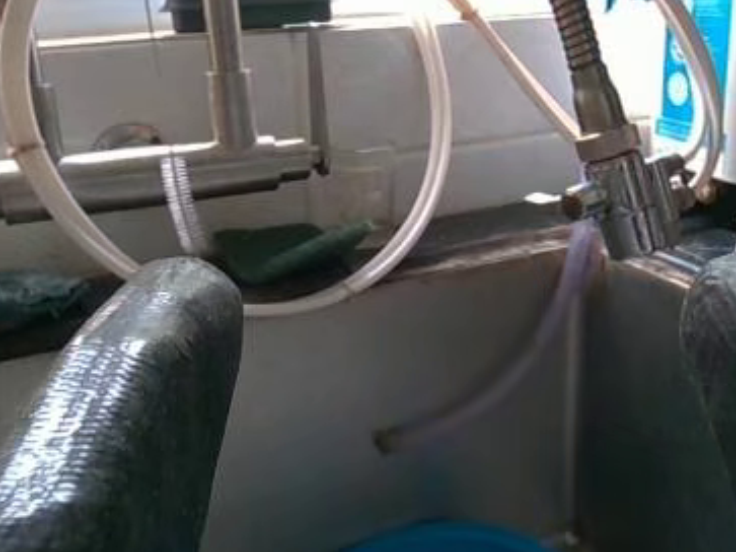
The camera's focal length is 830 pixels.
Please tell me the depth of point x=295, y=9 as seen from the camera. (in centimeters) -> Roughly 45.1 cm.
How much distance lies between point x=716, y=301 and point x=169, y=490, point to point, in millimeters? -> Roughly 65 mm.
